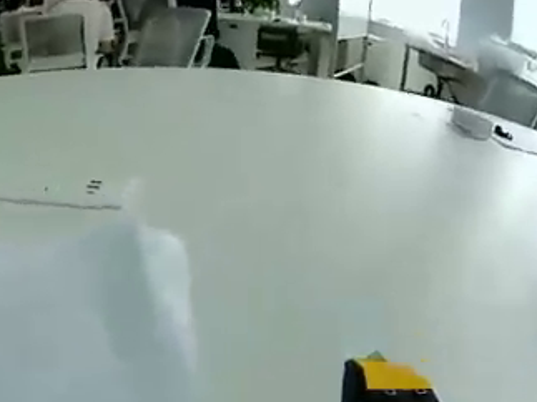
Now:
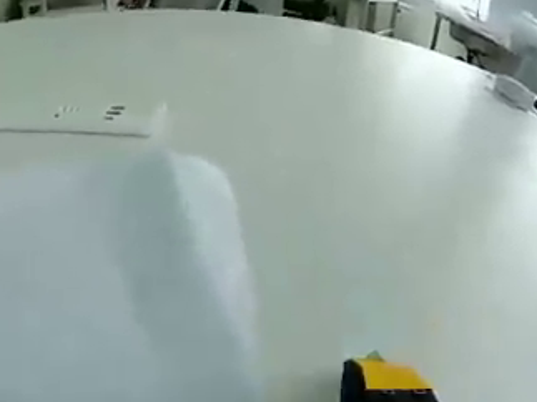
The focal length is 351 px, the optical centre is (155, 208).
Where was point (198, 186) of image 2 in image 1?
[161, 253]
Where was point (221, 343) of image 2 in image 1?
[174, 368]
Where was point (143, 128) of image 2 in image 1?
[118, 200]
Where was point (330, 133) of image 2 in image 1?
[274, 197]
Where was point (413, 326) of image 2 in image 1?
[325, 354]
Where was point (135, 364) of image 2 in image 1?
[115, 384]
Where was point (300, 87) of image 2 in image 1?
[254, 152]
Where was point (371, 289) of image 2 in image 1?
[291, 328]
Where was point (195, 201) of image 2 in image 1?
[158, 265]
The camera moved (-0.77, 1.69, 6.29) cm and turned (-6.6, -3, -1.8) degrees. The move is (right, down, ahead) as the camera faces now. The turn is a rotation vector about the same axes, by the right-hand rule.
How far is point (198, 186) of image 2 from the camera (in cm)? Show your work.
Match in image 1: (161, 253)
Lens distortion: small
With the camera's turn undone = (161, 253) rotated by (6.6, 3, 1.8) degrees = (179, 213)
Parallax in y = 213 - 186 = 27 px
Pixels from centre = 213 - 208 = 5 px
Depth = (focal length * move down - pixels from centre * move ahead) / parallax = (351 * 1.69 - 5 * 6.29) / 27 = (593.19 - 31.45) / 27 = 561.74 / 27 = 20.8 cm
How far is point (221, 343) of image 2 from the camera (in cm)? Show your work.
Match in image 1: (174, 368)
Lens distortion: too large to triangulate
Estimated depth ~ 12.7 cm
